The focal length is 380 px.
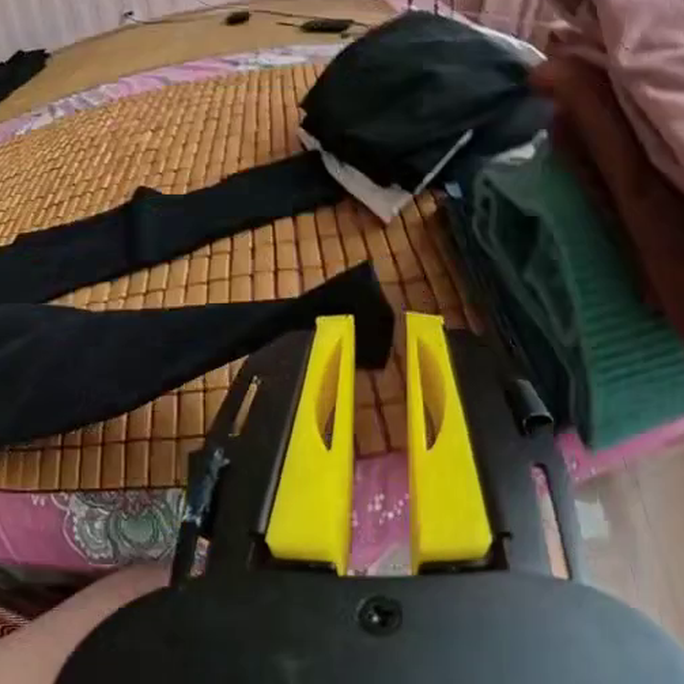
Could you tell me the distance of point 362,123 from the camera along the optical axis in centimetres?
43.8

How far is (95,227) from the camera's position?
46.6 centimetres

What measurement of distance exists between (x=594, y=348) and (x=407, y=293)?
20.8 centimetres

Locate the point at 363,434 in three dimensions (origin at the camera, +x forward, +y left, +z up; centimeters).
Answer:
(31.3, -1.7, -7.7)

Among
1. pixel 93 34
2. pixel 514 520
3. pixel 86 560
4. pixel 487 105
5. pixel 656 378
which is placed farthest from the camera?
pixel 93 34

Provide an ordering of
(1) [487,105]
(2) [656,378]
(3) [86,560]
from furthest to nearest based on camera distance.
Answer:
(1) [487,105] → (3) [86,560] → (2) [656,378]

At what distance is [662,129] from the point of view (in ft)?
0.467

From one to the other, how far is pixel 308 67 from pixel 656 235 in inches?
34.23

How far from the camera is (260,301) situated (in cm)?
37.2

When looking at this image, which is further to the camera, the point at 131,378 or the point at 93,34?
the point at 93,34

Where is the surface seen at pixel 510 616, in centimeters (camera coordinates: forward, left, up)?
(4.3, -2.3, -4.0)

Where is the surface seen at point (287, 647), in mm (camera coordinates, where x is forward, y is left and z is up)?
(43, 8, -42)

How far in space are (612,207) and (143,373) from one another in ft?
1.373

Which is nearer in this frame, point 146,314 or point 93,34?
point 146,314

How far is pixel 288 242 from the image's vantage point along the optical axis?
43.5cm

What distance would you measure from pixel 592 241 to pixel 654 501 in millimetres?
963

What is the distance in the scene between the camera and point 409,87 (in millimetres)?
410

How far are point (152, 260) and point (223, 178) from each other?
0.176m

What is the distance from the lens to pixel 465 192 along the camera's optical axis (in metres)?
0.338

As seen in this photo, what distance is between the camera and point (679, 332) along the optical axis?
16.2 centimetres

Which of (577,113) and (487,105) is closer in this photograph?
(577,113)

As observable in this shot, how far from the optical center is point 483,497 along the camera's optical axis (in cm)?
6.6

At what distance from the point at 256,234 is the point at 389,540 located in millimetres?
360
